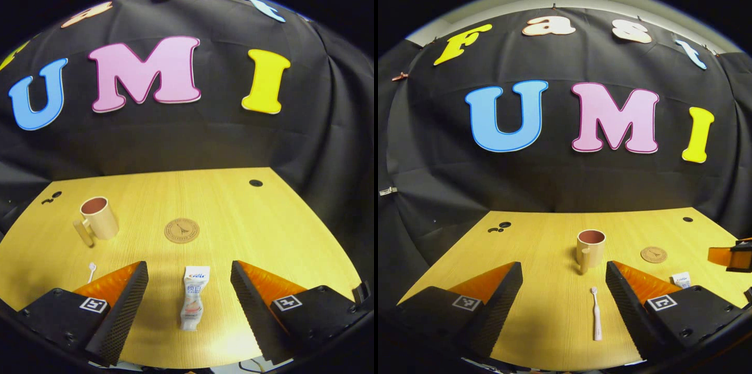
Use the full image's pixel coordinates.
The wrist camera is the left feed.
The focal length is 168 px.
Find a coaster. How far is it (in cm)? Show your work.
Position in the image: (182, 230)
Edges: (163, 231), (199, 231)
Span in pixels = 199 − 163 = 36 px
True span ≈ 9.2 cm
Depth = focal length × true span ÷ span in pixels = 168 × 9.2 ÷ 36 = 42.9 cm
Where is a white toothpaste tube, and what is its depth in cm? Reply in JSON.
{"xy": [193, 297], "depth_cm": 23.8}
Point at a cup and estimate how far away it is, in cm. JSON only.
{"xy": [99, 218], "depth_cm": 34.7}
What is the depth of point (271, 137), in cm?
59.8
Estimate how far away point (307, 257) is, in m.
0.300
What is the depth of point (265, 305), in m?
0.070
